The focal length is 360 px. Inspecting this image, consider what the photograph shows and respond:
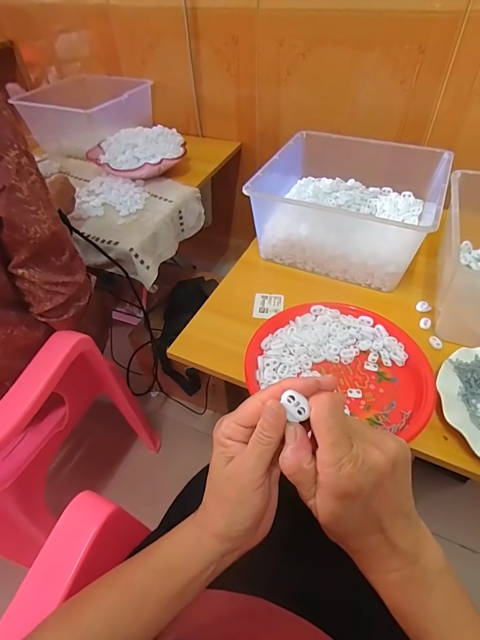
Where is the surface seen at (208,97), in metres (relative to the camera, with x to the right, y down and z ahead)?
(-0.087, -0.611, 0.986)

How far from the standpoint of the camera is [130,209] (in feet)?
2.622

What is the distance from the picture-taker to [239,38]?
85.1 cm

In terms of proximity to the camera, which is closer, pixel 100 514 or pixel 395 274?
pixel 100 514

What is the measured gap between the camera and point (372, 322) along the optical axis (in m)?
0.539

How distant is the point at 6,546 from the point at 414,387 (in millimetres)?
753

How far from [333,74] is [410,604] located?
97.8cm

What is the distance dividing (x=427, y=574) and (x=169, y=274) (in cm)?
105.5

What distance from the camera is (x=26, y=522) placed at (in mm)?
655

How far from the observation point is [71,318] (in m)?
0.554

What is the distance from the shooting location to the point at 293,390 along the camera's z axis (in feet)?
0.818

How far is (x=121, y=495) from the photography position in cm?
90.5

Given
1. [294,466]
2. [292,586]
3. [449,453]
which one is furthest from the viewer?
[449,453]

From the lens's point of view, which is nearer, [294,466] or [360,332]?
[294,466]

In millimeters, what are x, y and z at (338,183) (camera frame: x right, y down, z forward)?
(205, -284, 748)

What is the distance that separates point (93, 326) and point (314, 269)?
0.425 m

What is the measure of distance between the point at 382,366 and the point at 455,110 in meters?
0.653

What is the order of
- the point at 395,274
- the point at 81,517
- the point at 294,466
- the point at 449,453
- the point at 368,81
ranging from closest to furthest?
the point at 294,466 → the point at 81,517 → the point at 449,453 → the point at 395,274 → the point at 368,81

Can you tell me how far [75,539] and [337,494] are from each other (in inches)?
11.75

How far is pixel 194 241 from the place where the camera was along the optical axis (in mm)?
1248

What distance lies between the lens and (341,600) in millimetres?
336

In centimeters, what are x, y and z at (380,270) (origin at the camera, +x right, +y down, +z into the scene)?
(22.7, -8.0, 57.8)

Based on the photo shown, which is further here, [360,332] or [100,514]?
[360,332]
